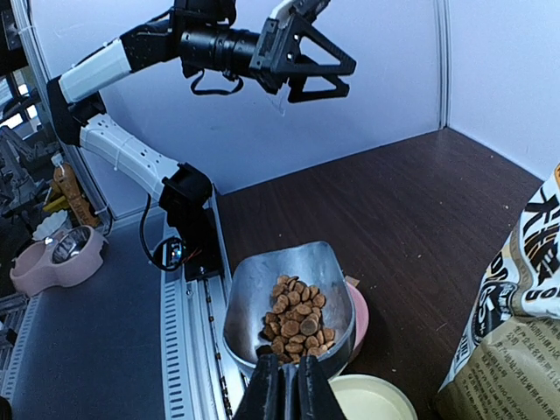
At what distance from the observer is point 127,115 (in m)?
0.575

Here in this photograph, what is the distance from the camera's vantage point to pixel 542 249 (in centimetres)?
15.6

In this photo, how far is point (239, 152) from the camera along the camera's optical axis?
2.312ft

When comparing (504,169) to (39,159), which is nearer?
(504,169)

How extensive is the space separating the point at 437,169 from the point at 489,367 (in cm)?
52.8

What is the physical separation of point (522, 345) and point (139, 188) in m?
0.762

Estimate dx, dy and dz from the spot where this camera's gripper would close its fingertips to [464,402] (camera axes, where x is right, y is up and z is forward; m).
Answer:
(0.163, -0.124, 0.104)

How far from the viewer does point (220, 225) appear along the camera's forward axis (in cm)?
59.7

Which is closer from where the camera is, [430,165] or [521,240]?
[521,240]

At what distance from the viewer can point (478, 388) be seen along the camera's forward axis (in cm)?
18.1

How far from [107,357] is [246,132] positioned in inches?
21.75

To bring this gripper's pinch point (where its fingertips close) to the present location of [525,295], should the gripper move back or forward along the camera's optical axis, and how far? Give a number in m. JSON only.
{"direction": "forward", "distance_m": 0.062}

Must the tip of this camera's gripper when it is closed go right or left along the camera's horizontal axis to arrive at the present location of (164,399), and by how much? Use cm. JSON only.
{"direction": "left", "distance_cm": 15.6}

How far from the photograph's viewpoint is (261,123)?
26.93 inches

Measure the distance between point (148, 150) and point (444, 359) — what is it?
1.769ft

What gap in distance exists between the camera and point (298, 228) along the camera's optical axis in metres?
0.543

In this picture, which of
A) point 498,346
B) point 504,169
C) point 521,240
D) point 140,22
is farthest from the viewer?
point 504,169

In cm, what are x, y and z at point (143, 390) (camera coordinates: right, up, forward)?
(-19.0, -24.7, 31.8)

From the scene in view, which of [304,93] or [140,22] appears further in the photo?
[140,22]

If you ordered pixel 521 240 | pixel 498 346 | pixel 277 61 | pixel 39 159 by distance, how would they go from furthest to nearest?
pixel 39 159
pixel 277 61
pixel 521 240
pixel 498 346

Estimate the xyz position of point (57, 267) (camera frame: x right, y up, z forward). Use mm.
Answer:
(-477, -124, 489)

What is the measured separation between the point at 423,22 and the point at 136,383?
101.0 cm

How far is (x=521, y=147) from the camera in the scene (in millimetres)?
570

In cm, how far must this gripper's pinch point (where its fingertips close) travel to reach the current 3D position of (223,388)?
29.6

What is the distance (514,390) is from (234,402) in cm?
29.4

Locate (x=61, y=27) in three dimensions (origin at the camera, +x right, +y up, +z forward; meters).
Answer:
(-0.473, 0.383, 0.424)

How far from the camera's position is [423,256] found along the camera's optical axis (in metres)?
0.429
